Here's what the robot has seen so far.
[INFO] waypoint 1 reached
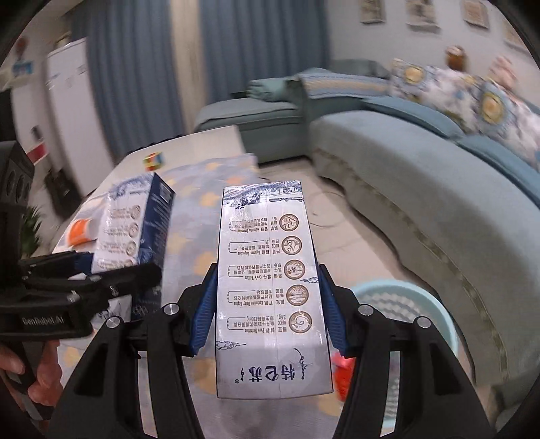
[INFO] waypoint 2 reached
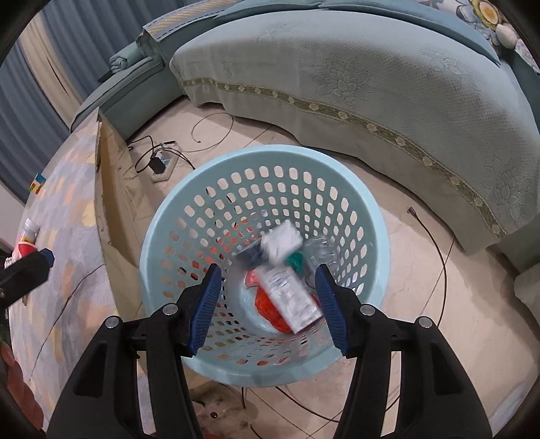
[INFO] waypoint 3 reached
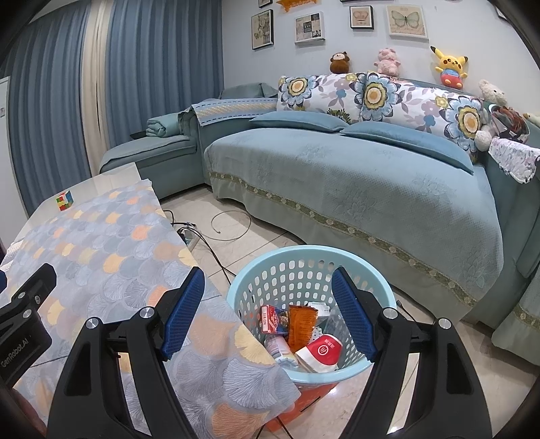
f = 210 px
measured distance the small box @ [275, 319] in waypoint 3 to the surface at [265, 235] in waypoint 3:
24.6 inches.
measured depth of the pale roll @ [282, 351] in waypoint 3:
12.3 inches.
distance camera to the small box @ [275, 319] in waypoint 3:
15.6 inches.
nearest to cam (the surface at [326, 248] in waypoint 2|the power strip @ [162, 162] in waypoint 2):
The surface at [326, 248] in waypoint 2.
